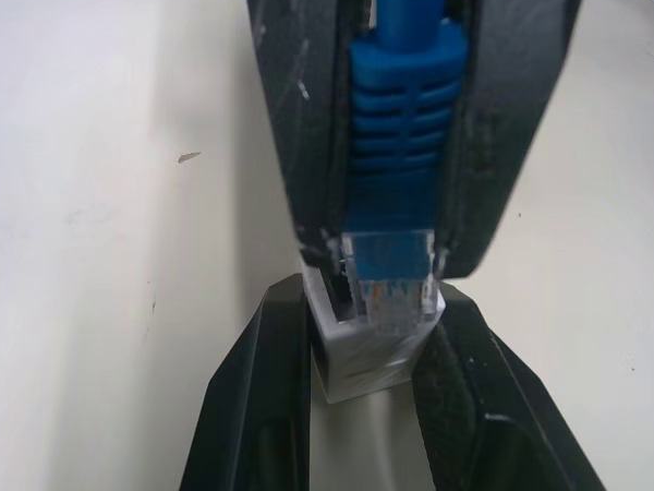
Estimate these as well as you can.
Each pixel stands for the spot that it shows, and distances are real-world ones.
Length of the straight line joining the spot at (232, 124) and the spot at (158, 238)?
4.6 cm.
Give the depth of the white coupler at (368, 350) relative to the camera.
7.4 cm.
Is the separation between the spot at (158, 238) and the camera under 8 cm?
No.
